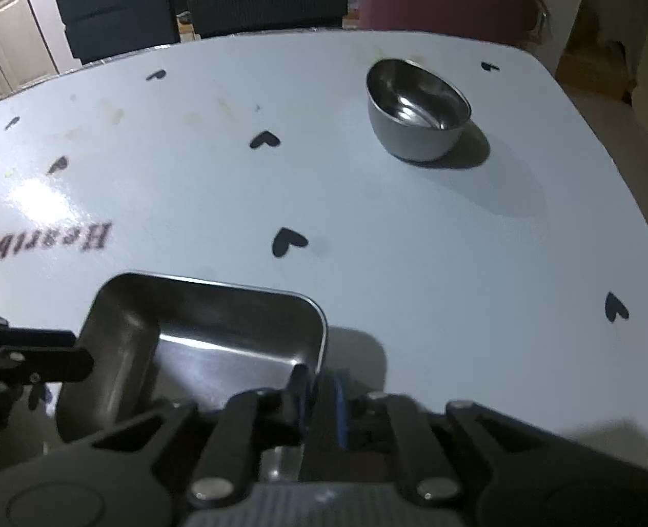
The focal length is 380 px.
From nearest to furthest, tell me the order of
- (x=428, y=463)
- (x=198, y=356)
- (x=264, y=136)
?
(x=428, y=463), (x=198, y=356), (x=264, y=136)

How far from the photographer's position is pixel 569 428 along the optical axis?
0.19m

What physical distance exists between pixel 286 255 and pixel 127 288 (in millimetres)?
111

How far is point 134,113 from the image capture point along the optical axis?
1.193ft

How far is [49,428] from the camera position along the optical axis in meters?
0.19

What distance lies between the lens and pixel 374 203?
281mm

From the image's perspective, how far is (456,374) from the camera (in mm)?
210

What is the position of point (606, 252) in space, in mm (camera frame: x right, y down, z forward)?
(236, -15, 258)

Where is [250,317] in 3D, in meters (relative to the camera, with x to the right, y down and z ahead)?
(-0.035, 0.025, 0.178)

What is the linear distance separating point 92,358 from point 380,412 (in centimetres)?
14.0

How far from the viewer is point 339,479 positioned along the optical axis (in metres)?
0.16

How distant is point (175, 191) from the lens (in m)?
0.29

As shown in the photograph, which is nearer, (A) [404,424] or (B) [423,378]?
(A) [404,424]

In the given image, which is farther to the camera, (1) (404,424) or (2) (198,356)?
(2) (198,356)

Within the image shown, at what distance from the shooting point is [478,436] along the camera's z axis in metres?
0.07

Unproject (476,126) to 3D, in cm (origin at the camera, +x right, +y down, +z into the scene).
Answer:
(14.7, -13.6, 33.8)

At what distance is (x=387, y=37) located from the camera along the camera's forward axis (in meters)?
0.45

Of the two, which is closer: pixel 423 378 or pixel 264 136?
pixel 423 378

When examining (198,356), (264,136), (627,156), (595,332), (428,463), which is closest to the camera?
(428,463)

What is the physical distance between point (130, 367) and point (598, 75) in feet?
8.60

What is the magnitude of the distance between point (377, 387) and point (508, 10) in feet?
6.21

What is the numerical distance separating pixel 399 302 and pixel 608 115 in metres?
2.31

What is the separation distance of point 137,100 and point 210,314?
1.092 feet
